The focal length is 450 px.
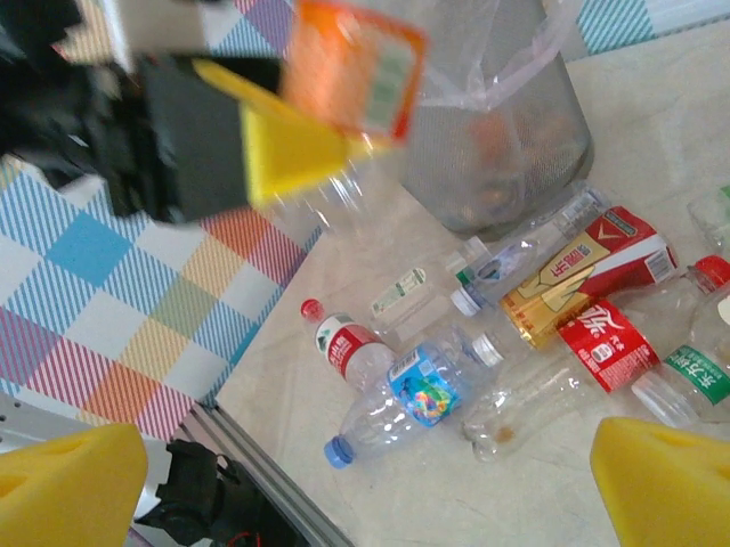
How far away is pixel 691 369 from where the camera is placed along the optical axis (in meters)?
0.297

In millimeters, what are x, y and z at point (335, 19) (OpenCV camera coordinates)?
(-8, -87, 152)

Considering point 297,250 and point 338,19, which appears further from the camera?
point 297,250

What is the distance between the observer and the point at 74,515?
0.072 meters

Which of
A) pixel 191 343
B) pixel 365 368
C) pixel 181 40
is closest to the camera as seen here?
pixel 181 40

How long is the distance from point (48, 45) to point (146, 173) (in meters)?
0.090

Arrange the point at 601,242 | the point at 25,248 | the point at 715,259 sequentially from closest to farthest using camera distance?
1. the point at 715,259
2. the point at 601,242
3. the point at 25,248

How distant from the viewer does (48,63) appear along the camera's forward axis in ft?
0.699

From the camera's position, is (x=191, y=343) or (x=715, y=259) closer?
(x=715, y=259)

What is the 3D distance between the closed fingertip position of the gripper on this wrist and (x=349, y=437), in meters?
0.398

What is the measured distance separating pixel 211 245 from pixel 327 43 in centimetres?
69.5

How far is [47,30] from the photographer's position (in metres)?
0.199

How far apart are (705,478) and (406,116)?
0.146 m

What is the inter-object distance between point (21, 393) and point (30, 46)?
2.115 ft

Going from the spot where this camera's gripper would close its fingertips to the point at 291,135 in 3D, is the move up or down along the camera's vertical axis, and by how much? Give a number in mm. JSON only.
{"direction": "up", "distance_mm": 83}

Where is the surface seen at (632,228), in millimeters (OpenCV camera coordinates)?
(224, -38, 365)

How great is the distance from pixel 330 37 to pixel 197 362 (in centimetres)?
75.7

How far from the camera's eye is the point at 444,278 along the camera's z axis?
0.511 meters

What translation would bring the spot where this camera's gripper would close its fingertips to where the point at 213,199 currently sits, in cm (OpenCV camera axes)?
(-5.6, -6.3, 7.4)

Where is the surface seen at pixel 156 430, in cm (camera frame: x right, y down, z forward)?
(-35.7, 27.3, 78.3)

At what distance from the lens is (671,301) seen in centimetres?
34.4

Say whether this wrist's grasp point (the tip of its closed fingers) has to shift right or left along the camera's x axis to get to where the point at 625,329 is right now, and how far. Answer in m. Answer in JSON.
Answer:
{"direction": "right", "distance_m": 0.196}

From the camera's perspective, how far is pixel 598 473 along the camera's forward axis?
0.303ft

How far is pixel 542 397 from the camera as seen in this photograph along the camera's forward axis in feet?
1.326

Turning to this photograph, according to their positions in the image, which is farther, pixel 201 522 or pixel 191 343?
pixel 191 343

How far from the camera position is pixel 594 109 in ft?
1.871

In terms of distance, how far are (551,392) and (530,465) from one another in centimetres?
6.6
